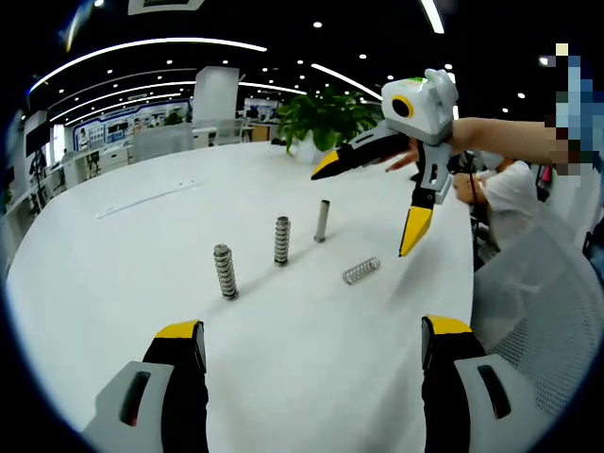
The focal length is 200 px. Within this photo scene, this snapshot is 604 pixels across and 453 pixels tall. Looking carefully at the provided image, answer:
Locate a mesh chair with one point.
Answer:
(538, 312)

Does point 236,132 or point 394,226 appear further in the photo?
point 236,132

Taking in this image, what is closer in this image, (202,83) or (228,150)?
(228,150)

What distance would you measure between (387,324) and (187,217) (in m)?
0.329

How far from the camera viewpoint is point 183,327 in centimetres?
8.1

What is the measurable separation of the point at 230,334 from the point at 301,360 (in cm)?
6.3

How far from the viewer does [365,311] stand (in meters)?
0.184

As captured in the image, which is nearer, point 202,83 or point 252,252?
point 252,252

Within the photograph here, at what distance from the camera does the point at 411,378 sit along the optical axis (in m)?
0.118

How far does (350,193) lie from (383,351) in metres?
0.387

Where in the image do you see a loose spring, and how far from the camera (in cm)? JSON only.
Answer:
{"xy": [360, 270], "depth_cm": 22.3}

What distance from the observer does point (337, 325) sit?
16.8 centimetres

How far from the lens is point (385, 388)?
0.370 ft

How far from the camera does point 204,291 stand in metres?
0.178

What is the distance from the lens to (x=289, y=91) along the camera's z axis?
5.126m

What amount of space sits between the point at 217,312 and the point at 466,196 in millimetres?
867

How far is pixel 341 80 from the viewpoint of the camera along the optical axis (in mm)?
4814

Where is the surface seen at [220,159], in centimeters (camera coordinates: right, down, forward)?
(-33.7, -26.2, 66.6)

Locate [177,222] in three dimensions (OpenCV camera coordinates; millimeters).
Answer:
(-217, -13, 278)
